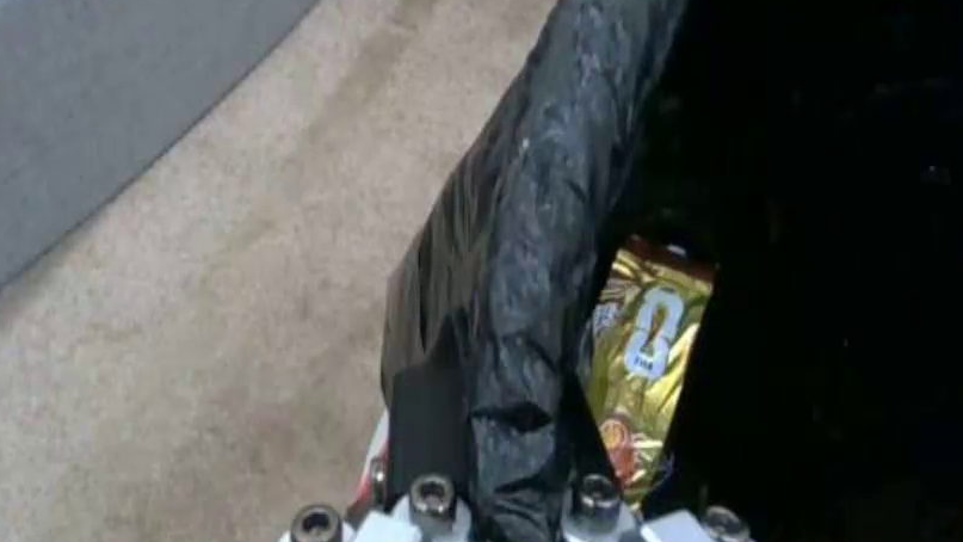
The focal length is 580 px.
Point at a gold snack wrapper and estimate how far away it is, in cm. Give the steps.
Pixel: (656, 295)
Edges: (594, 359), (681, 385)
Apparent size = sqrt((681 - 594)^2 + (385 - 359)^2) = 91 px
Real size ≈ 4.0 cm
Depth = focal length * real size / apparent size = 580 * 4.0 / 91 = 25.5 cm
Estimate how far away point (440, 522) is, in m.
0.095
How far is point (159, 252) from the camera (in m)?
0.529
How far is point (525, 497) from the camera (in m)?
0.094
